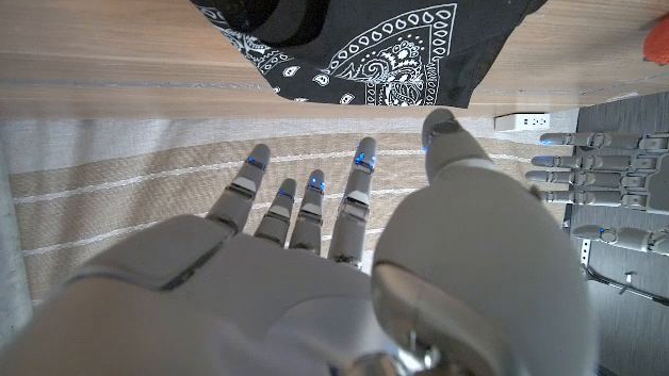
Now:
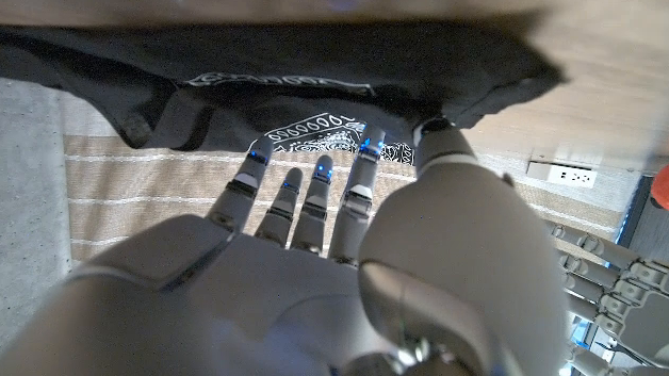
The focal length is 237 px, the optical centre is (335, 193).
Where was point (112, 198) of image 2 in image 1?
[83, 238]
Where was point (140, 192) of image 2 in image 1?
[118, 223]
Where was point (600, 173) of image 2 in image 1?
[551, 114]
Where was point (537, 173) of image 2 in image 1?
[504, 125]
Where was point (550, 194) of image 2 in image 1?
[516, 144]
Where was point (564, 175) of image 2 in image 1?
[526, 121]
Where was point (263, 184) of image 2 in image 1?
[261, 187]
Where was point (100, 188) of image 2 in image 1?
[66, 229]
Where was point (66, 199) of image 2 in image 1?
[20, 253]
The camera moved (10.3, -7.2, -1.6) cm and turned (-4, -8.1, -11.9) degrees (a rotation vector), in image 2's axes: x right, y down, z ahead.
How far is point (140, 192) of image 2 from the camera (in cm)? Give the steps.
Match in image 1: (118, 223)
Lens distortion: small
Corrected for the turn = (118, 223) rotated by (4, 8.1, 11.9) degrees = (173, 167)
Shift in x = 173 - 140 = 33 px
Pixels from centre = 173 - 335 = -162 px
Depth = (focal length × move right - pixels from centre × move ahead) / shift = (237 × 10.3 - (-162) × (-1.6)) / 33 = (2441.1 - 259.2) / 33 = 2181.9 / 33 = 66.1 cm
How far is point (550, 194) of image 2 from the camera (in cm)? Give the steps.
Match in image 1: (516, 144)
Lens distortion: small
Corrected for the turn = (516, 144) rotated by (4, 8.1, 11.9) degrees = (588, 167)
Shift in x = 588 - 550 = 38 px
Pixels from centre = 588 - 335 = 253 px
Depth = (focal length × move right - pixels from centre × move ahead) / shift = (237 × 10.3 - 253 × (-1.6)) / 38 = (2441.1 - (-404.8)) / 38 = 2845.9 / 38 = 74.9 cm
